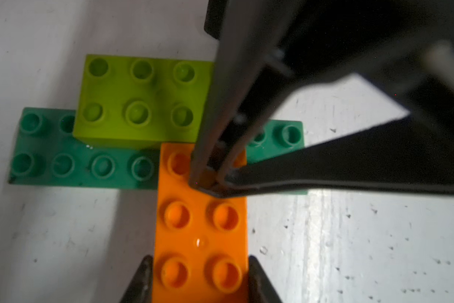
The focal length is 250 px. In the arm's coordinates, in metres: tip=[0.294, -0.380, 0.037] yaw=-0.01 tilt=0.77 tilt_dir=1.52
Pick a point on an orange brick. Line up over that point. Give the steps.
Orange brick: pixel (200, 216)
Where the gripper would land: (199, 265)
Gap right in the image ≈ 0.000 m
Gap up in the image ≈ 0.017 m
Image right, in the arm's axes = (cos(yaw), sin(yaw)) = (cos(-0.01), sin(-0.01)) = (1.000, -0.010)
Image up, in the arm's axes = (-sin(yaw), cos(yaw)) = (0.010, 1.000)
Move = gap right * image right + gap up * image up = 0.000 * (1.000, -0.010) + 0.017 * (0.010, 1.000) = (0.000, 0.017) m
New position = tip + move = (0.294, -0.380) + (0.000, 0.017) = (0.294, -0.363) m
Length of the move = sqrt(0.000^2 + 0.017^2) = 0.017 m
Lined up before the move (within 0.02 m)? 0.017 < 0.02, so yes
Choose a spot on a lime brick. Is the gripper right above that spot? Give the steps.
Lime brick: pixel (137, 95)
Where the gripper would land: (199, 265)
Gap right in the image ≈ -0.025 m
Gap up in the image ≈ 0.059 m
Image right, in the arm's axes = (cos(yaw), sin(yaw)) = (cos(-0.01), sin(-0.01)) = (1.000, -0.010)
Image up, in the arm's axes = (-sin(yaw), cos(yaw)) = (0.010, 1.000)
Move = gap right * image right + gap up * image up = -0.025 * (1.000, -0.010) + 0.059 * (0.010, 1.000) = (-0.024, 0.059) m
New position = tip + move = (0.294, -0.380) + (-0.024, 0.059) = (0.270, -0.321) m
Length of the move = sqrt((-0.024)^2 + 0.059^2) = 0.064 m
Lined up (within 0.02 m)? 0.064 >= 0.02, so no
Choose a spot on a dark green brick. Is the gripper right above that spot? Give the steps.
Dark green brick: pixel (83, 168)
Where the gripper would land: (199, 265)
Gap right in the image ≈ -0.049 m
Gap up in the image ≈ 0.035 m
Image right, in the arm's axes = (cos(yaw), sin(yaw)) = (cos(-0.01), sin(-0.01)) = (1.000, -0.010)
Image up, in the arm's axes = (-sin(yaw), cos(yaw)) = (0.010, 1.000)
Move = gap right * image right + gap up * image up = -0.049 * (1.000, -0.010) + 0.035 * (0.010, 1.000) = (-0.049, 0.035) m
New position = tip + move = (0.294, -0.380) + (-0.049, 0.035) = (0.245, -0.345) m
Length of the move = sqrt((-0.049)^2 + 0.035^2) = 0.060 m
Lined up (within 0.02 m)? 0.060 >= 0.02, so no
